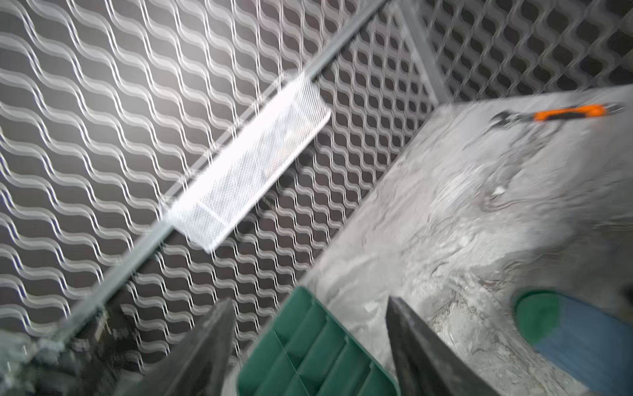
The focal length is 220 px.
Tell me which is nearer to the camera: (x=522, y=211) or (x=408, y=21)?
(x=522, y=211)

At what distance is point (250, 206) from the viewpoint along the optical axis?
0.47 metres

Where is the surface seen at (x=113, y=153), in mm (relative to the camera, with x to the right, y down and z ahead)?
(-417, -65, 468)

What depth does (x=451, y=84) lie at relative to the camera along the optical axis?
0.77 meters

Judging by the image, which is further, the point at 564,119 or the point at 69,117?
the point at 564,119

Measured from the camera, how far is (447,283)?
42.2cm

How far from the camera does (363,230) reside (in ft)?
2.14

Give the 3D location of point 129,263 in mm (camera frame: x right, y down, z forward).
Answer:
(-413, 163, 506)

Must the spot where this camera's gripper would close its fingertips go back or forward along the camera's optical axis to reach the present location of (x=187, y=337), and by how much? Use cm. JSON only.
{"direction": "back", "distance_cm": 2.3}

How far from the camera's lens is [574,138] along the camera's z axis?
44.2 cm

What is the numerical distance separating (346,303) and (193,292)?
402 mm

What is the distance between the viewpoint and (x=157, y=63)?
18.63 inches

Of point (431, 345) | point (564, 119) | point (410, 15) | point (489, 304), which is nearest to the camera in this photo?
point (431, 345)

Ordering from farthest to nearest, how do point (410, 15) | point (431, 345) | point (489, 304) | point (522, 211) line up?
point (410, 15) → point (522, 211) → point (489, 304) → point (431, 345)

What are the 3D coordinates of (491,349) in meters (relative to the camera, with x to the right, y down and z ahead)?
(0.266, 0.225, 0.329)

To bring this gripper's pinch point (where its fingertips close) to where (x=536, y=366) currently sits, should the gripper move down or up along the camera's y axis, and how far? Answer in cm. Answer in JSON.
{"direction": "down", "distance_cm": 17.0}

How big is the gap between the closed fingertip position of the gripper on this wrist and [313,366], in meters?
0.44

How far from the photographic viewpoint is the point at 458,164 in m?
0.59

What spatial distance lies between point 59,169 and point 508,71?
1.09 meters

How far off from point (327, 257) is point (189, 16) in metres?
0.66

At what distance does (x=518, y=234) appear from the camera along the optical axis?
40.0 centimetres

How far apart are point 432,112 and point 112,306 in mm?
1084

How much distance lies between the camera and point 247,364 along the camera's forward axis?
493 millimetres

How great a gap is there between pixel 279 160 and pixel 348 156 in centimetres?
30.2

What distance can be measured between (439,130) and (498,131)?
0.17 meters

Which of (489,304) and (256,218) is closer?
(489,304)

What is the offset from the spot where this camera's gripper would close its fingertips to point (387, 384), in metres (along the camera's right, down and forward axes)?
(0.115, 0.228, 0.242)
